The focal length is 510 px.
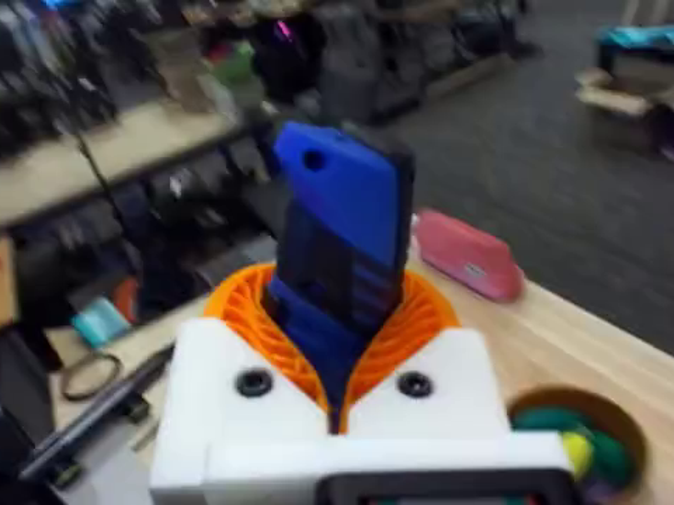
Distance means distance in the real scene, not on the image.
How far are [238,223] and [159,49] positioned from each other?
1001 mm

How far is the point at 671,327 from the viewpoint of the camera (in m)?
1.818

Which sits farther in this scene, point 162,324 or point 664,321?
point 664,321

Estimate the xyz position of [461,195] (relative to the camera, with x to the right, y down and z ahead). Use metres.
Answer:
(0.686, -0.316, 2.863)

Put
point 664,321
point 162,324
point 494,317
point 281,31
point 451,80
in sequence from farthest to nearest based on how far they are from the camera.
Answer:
point 281,31 > point 451,80 > point 664,321 > point 162,324 > point 494,317

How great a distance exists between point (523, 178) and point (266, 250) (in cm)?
194.0

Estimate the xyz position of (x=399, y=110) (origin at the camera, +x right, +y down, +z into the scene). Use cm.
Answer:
(49.0, -112.4, 404.7)

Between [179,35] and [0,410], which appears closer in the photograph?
[0,410]

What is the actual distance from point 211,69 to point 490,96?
2.532 metres

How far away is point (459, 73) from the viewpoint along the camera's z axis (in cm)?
428.2

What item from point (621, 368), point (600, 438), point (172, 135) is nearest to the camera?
point (600, 438)

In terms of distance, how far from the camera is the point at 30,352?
5.283 ft

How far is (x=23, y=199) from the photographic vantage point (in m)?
2.037

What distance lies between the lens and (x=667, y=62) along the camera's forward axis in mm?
3090

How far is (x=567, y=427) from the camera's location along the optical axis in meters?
0.570

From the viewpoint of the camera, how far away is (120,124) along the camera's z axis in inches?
112.57

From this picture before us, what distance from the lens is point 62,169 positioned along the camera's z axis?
229.2 centimetres

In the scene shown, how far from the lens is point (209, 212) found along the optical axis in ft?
9.634

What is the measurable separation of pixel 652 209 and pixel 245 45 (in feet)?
6.913

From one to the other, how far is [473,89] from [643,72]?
56.02 inches

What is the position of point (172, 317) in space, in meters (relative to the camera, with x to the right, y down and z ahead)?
(-0.321, 0.127, 0.992)

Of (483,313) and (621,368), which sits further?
(483,313)

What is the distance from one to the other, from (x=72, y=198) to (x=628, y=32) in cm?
336.1
